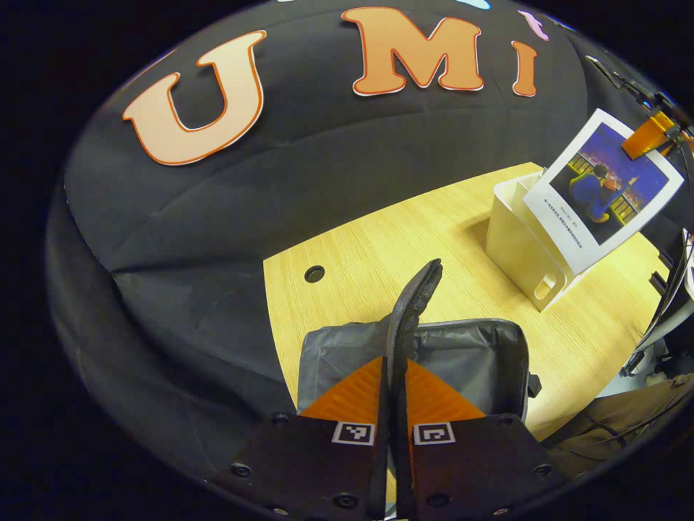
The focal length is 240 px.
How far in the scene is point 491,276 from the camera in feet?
1.479

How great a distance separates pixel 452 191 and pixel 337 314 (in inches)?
23.14

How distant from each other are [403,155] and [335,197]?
0.230m

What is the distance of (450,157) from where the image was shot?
601mm

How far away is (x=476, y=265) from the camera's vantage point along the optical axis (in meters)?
0.482

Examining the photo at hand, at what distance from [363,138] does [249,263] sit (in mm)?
531

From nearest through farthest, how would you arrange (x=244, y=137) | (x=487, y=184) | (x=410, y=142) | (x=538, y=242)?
(x=538, y=242) → (x=244, y=137) → (x=410, y=142) → (x=487, y=184)

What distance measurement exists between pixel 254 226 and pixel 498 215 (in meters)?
0.603

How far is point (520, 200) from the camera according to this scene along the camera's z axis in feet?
1.222

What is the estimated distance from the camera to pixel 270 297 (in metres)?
0.600

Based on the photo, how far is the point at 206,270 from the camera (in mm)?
650

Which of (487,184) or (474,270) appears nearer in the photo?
(474,270)

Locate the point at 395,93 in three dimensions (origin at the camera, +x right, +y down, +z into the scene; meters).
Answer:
(0.087, -0.440, 0.395)

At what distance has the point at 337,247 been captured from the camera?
65.4 cm

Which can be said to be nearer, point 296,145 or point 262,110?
point 262,110

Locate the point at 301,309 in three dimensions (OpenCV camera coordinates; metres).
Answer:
(-0.115, 0.133, 0.545)

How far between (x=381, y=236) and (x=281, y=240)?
0.299m

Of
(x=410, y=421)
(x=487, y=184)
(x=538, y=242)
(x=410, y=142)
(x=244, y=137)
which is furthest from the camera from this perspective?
(x=487, y=184)

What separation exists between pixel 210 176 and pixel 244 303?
1.705 ft

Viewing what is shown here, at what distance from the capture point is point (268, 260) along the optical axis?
714 millimetres

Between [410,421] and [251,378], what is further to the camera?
[251,378]

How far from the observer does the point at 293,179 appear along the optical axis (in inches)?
20.93

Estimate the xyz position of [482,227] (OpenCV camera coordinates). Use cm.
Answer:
(37.0, -10.8, 55.4)
